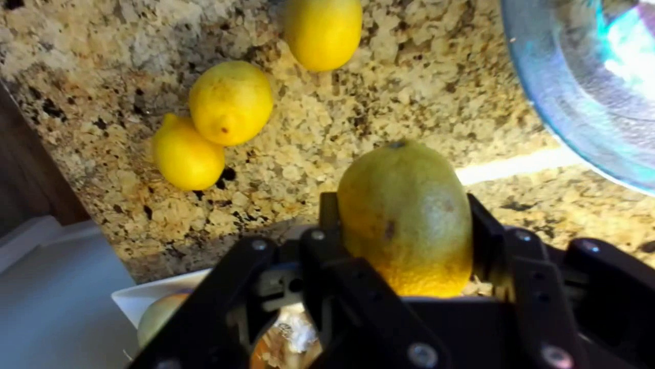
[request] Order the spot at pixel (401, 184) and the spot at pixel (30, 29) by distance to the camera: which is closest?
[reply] I'd say the spot at pixel (401, 184).
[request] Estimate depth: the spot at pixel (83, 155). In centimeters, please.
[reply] It's 38.5 cm away.
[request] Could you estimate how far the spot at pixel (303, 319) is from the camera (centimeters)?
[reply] Its depth is about 39.6 cm.
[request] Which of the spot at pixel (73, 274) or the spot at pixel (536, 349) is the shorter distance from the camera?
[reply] The spot at pixel (536, 349) is closer.
